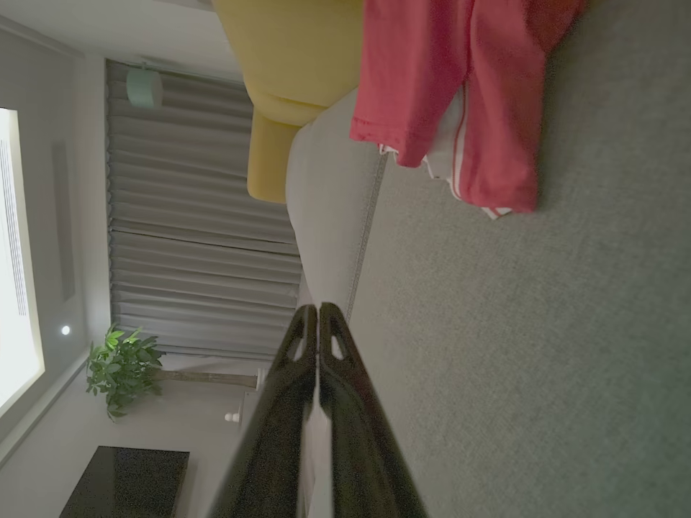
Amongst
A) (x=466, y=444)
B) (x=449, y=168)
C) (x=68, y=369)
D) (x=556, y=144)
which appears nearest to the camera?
(x=556, y=144)

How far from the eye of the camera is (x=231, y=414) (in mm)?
3093

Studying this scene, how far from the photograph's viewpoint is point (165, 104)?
326.2 cm

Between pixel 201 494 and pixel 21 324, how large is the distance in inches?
82.31

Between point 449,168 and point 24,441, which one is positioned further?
point 24,441

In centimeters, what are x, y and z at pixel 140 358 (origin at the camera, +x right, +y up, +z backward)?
(-190.5, -92.4, -308.9)

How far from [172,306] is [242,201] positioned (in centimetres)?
142.9

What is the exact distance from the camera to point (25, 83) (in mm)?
2430

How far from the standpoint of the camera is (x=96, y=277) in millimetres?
3496

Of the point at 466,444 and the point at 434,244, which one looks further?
the point at 434,244

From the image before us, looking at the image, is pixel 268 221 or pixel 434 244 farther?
pixel 268 221

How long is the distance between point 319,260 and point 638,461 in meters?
0.701

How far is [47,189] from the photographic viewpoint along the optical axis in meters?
2.835

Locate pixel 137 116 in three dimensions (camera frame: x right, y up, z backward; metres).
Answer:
(-1.940, 1.337, -3.240)

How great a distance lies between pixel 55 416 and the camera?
2778 mm

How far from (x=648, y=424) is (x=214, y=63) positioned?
123.00 inches

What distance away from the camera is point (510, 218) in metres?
0.183

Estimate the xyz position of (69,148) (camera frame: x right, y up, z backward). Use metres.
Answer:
(-2.507, 1.016, -3.068)

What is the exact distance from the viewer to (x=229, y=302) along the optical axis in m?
3.907

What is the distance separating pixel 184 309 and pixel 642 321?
13.818 feet

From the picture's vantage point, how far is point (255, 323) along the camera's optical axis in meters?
4.036

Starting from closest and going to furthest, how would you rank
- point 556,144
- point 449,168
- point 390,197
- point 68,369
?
point 556,144 → point 449,168 → point 390,197 → point 68,369

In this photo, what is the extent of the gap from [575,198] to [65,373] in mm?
4532
